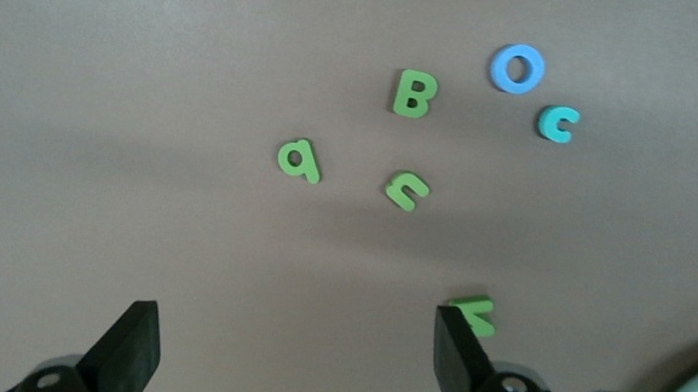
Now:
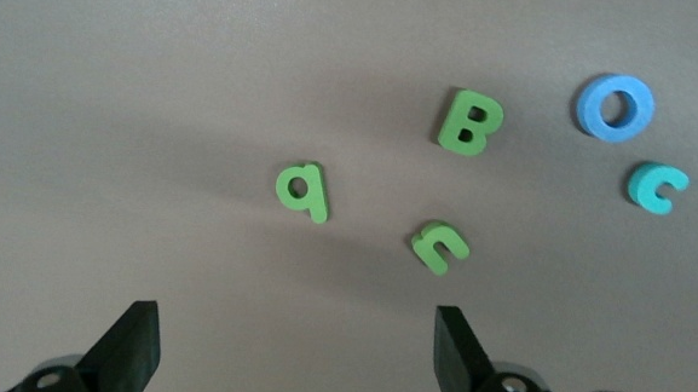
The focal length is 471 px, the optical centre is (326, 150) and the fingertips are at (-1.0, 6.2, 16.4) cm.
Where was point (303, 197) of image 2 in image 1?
[299, 165]
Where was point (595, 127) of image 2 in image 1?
[506, 85]
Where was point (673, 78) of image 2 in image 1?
[555, 42]
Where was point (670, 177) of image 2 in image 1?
[565, 114]
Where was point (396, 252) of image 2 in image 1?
[374, 198]
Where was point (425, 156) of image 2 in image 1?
[385, 122]
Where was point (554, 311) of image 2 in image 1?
[501, 229]
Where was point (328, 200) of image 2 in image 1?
[318, 165]
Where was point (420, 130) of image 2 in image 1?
[379, 103]
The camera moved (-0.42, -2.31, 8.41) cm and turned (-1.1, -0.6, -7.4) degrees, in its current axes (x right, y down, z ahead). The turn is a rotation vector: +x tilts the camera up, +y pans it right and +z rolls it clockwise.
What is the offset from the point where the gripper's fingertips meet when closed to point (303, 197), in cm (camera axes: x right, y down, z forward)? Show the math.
Match in image 1: (299, 165)
Lens distortion: small
Corrected for the turn = (299, 165) rotated by (1.1, 0.6, 7.4) degrees = (303, 153)
Parallax in y = 153 - 197 = -44 px
Pixels from centre = 153 - 150 = 3 px
Depth = (focal length * move down - pixels from centre * move ahead) / parallax = (471 * (-2.31) - 3 * 8.41) / (-44) = (-1088.01 - 25.23) / (-44) = -1113.24 / (-44) = 25.3 cm
Right of the camera = (x - centre x) * depth / focal length = (303 - 326) * 25.3 / 471 = -1.2 cm
Down from the camera = (y - centre y) * depth / focal length = (197 - 150) * 25.3 / 471 = 2.5 cm
From the fingertips = (right, down, depth) - fingertips = (-1.2, 2.5, 25.3) - (-1.0, 6.2, 16.4) = (-0.2, -3.7, 8.9) cm
Is that point where the fingertips would close? no
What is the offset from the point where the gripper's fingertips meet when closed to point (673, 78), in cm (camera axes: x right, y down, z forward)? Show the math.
Match in image 1: (555, 42)
Lens distortion: small
Corrected for the turn = (555, 42) rotated by (1.1, 0.6, 7.4) degrees = (575, 63)
Parallax in x = 575 - 673 = -98 px
Pixels from centre = 575 - 326 = 249 px
Depth = (focal length * move right - pixels from centre * move ahead) / parallax = (471 * (-0.42) - 249 * 8.41) / (-98) = (-197.82 - 2094.09) / (-98) = -2291.91 / (-98) = 23.4 cm
Right of the camera ≈ 17.5 cm
Down from the camera ≈ -3.6 cm
From the fingertips = (right, down, depth) - fingertips = (17.5, -3.6, 23.4) - (-1.0, 6.2, 16.4) = (18.5, -9.8, 7.0) cm
Is that point where the fingertips would close? no
